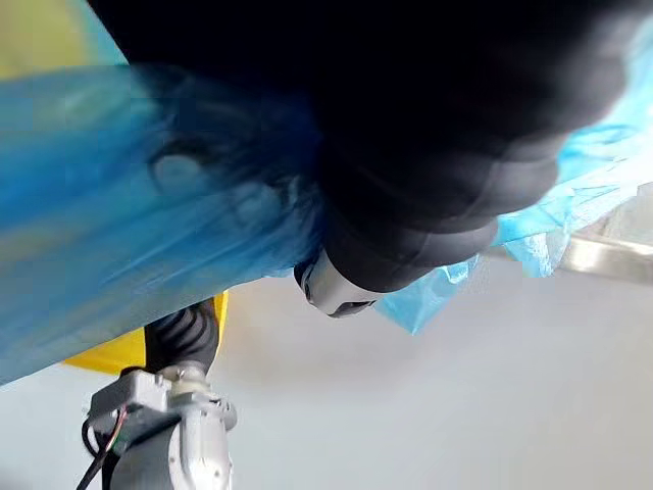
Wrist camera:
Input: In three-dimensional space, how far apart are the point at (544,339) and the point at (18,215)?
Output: 40.7 centimeters
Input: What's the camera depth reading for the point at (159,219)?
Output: 7.5 centimeters
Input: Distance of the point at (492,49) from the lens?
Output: 4.2 centimeters
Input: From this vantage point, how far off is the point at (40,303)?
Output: 7.7 centimeters
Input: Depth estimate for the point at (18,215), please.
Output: 6.4 centimeters
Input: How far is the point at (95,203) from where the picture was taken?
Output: 6.7 centimeters
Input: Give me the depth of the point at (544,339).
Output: 33.1 centimeters
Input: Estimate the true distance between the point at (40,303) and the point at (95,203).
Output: 3.4 centimeters
